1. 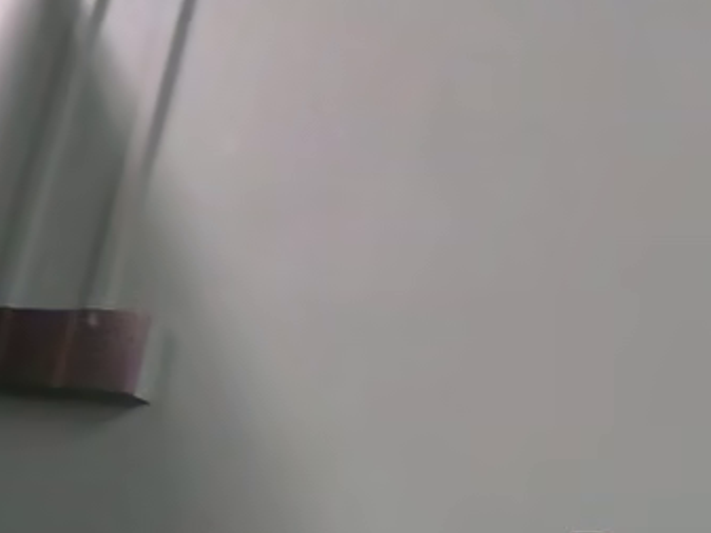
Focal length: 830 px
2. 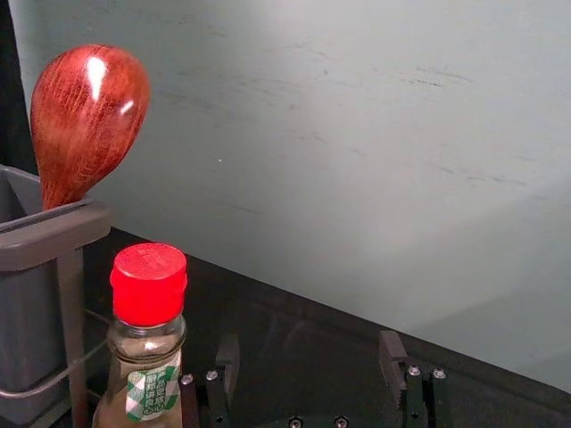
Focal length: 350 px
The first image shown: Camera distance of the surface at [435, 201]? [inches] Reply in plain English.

Somewhere near 32.2 in.

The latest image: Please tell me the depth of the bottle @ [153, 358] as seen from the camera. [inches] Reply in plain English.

The depth is 5.9 in.

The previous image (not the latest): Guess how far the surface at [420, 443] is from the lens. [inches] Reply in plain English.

Estimated at 29.2 in.

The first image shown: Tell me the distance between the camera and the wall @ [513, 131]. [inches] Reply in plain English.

I'd estimate 32.2 in.

